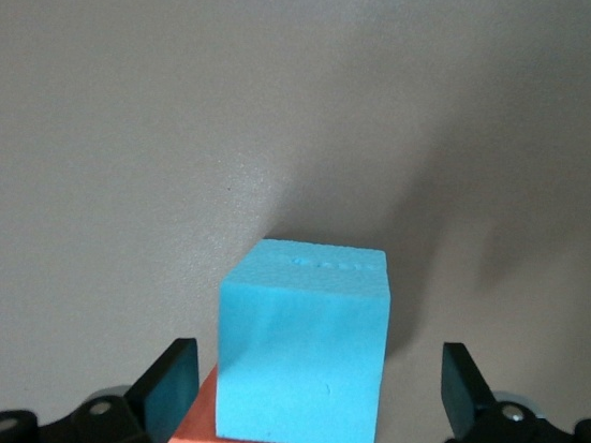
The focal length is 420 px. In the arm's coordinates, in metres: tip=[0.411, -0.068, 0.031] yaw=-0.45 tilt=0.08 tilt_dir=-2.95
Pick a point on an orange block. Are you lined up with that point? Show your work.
Orange block: at (198, 432)
Spot straight below the gripper: (320, 363)
Offset right in the picture ~ -0.047 m
Offset up in the picture ~ -0.023 m
Picture right, in the arm's axes = (cos(yaw), sin(yaw)) = (cos(-0.45), sin(-0.45)) = (0.900, -0.435)
Picture up, in the arm's axes = (-sin(yaw), cos(yaw)) = (0.435, 0.900)
Move = offset right * picture right + offset up * picture up = -0.047 * (0.900, -0.435) + (-0.023) * (0.435, 0.900) = (-0.052, 0.000) m
Target = tip + move = (0.411, -0.068) + (-0.052, 0.000) = (0.359, -0.068) m
Distance to move = sqrt((-0.052)**2 + 0.000**2) = 0.052 m
Lined up (within 0.02 m)? 0.052 >= 0.02, so no
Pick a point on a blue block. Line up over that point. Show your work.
Blue block: at (303, 356)
Spot straight below the gripper: (320, 363)
Offset right in the picture ~ -0.004 m
Offset up in the picture ~ 0.013 m
Picture right, in the arm's axes = (cos(yaw), sin(yaw)) = (cos(-0.45), sin(-0.45)) = (0.900, -0.435)
Picture up, in the arm's axes = (-sin(yaw), cos(yaw)) = (0.435, 0.900)
Move = offset right * picture right + offset up * picture up = -0.004 * (0.900, -0.435) + 0.013 * (0.435, 0.900) = (0.002, 0.013) m
Target = tip + move = (0.411, -0.068) + (0.002, 0.013) = (0.413, -0.055) m
Distance to move = sqrt(0.002**2 + 0.013**2) = 0.013 m
Lined up before the move (within 0.02 m)? 0.013 < 0.02, so yes
